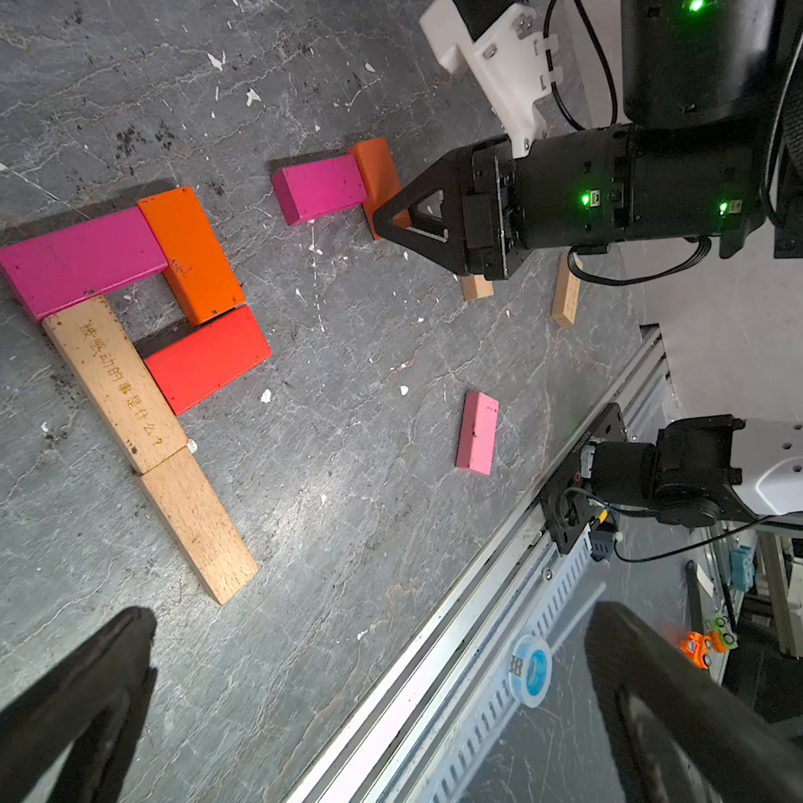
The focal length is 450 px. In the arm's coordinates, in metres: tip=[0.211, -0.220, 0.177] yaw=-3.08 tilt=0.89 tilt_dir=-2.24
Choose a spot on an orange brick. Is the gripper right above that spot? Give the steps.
Orange brick: at (203, 282)
Where the gripper would land: (167, 538)
Error right in the image ~ 0.007 m
Error up in the image ~ 0.116 m
Image right, in the arm's axes = (cos(yaw), sin(yaw)) = (cos(-3.08), sin(-3.08)) = (-0.998, -0.062)
Image up, in the arm's axes = (-sin(yaw), cos(yaw)) = (0.062, -0.998)
Move = error right * image right + error up * image up = 0.007 * (-0.998, -0.062) + 0.116 * (0.062, -0.998) = (0.000, -0.116) m
Target = tip + move = (0.211, -0.220) + (0.000, -0.116) = (0.211, -0.336) m
Length of the move = sqrt(0.000**2 + (-0.116)**2) = 0.116 m
Lined up (within 0.02 m)? 0.116 >= 0.02, so no
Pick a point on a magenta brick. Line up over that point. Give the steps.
Magenta brick: at (69, 265)
Where the gripper would land: (167, 538)
Error right in the image ~ -0.048 m
Error up in the image ~ 0.109 m
Image right, in the arm's axes = (cos(yaw), sin(yaw)) = (cos(-3.08), sin(-3.08)) = (-0.998, -0.062)
Image up, in the arm's axes = (-sin(yaw), cos(yaw)) = (0.062, -0.998)
Move = error right * image right + error up * image up = -0.048 * (-0.998, -0.062) + 0.109 * (0.062, -0.998) = (0.055, -0.106) m
Target = tip + move = (0.211, -0.220) + (0.055, -0.106) = (0.266, -0.326) m
Length of the move = sqrt(0.055**2 + (-0.106)**2) = 0.119 m
Already lined up (within 0.02 m)? 0.119 >= 0.02, so no
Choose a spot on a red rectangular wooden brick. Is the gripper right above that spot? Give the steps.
Red rectangular wooden brick: at (198, 363)
Where the gripper would land: (167, 538)
Error right in the image ~ 0.007 m
Error up in the image ~ 0.078 m
Image right, in the arm's axes = (cos(yaw), sin(yaw)) = (cos(-3.08), sin(-3.08)) = (-0.998, -0.062)
Image up, in the arm's axes = (-sin(yaw), cos(yaw)) = (0.062, -0.998)
Move = error right * image right + error up * image up = 0.007 * (-0.998, -0.062) + 0.078 * (0.062, -0.998) = (-0.002, -0.078) m
Target = tip + move = (0.211, -0.220) + (-0.002, -0.078) = (0.209, -0.298) m
Length of the move = sqrt((-0.002)**2 + (-0.078)**2) = 0.078 m
Lined up (within 0.02 m)? 0.078 >= 0.02, so no
